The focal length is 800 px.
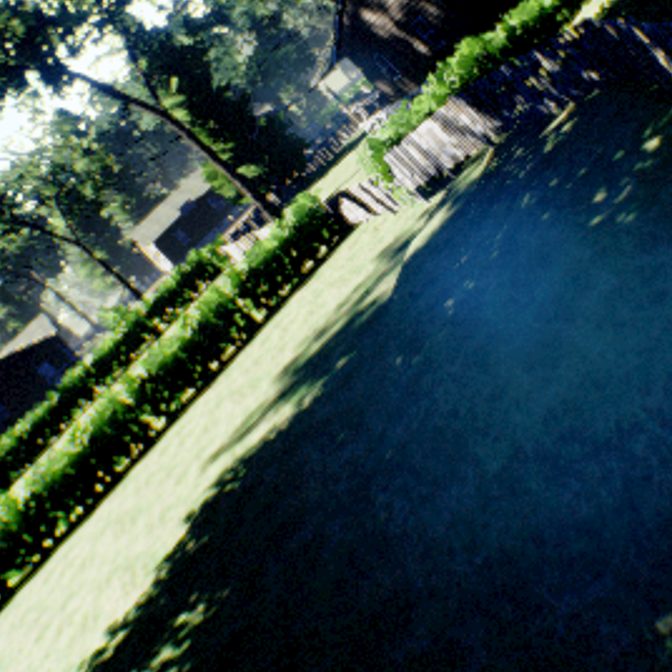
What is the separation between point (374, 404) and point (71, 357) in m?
65.1

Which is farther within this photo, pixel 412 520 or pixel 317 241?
pixel 317 241

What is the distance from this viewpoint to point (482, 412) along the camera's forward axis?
9.50 meters

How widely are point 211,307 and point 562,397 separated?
19618mm

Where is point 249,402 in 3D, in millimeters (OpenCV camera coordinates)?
(-2029, 1469, 20378)

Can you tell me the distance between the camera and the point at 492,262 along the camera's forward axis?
1230 cm

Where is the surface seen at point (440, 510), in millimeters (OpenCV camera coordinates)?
(1163, 1827, 9266)

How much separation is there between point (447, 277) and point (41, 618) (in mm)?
12903

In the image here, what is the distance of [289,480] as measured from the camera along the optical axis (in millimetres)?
14187

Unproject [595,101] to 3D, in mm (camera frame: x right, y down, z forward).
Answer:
(4201, -3746, 12240)

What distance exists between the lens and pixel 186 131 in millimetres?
39227

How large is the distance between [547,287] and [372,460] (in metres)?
3.75

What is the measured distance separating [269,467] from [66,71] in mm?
27878

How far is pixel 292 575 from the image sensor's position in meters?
11.5

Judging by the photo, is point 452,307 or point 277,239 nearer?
point 452,307

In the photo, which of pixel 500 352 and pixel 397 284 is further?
pixel 397 284

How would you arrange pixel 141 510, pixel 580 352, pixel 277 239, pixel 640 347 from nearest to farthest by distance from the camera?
pixel 640 347, pixel 580 352, pixel 141 510, pixel 277 239

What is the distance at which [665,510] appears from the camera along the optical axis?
6.51 m

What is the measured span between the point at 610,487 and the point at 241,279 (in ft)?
69.1

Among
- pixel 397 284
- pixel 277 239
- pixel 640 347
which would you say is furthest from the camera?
pixel 277 239

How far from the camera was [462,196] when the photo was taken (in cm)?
1701

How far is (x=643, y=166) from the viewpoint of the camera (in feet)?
31.0

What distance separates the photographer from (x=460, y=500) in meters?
8.97
